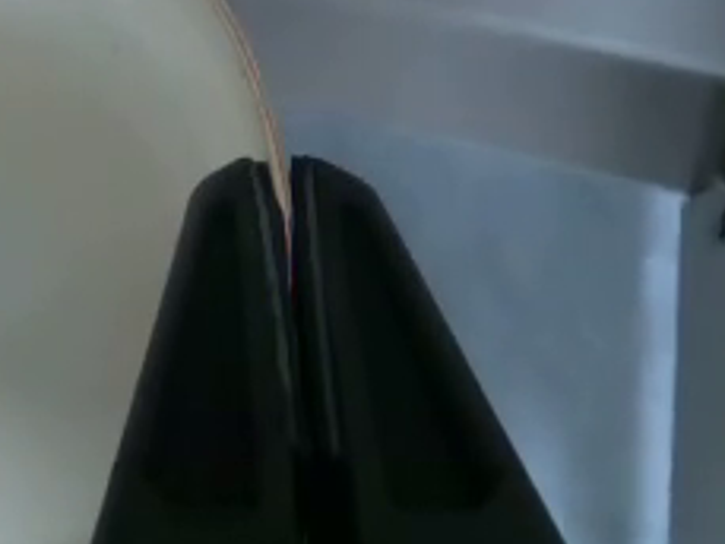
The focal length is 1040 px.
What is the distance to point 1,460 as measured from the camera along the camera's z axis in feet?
0.511

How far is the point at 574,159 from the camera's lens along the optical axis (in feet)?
2.390

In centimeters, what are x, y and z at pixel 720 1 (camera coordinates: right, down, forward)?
(14.9, -11.6, 46.0)

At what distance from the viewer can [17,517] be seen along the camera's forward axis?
155 millimetres

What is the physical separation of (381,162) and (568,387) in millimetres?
230

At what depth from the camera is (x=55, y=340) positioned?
0.510ft

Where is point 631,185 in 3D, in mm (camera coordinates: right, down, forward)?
(205, -69, 843)

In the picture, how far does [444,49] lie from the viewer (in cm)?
73.2

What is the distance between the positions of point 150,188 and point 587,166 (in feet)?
1.997

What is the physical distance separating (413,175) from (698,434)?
33.5 centimetres

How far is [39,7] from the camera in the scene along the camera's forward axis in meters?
0.152

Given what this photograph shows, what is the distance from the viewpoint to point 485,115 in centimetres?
73.2

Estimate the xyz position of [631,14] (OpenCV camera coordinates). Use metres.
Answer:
(0.114, -0.112, 0.464)

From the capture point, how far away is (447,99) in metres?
0.733

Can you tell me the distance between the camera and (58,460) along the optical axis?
155 millimetres
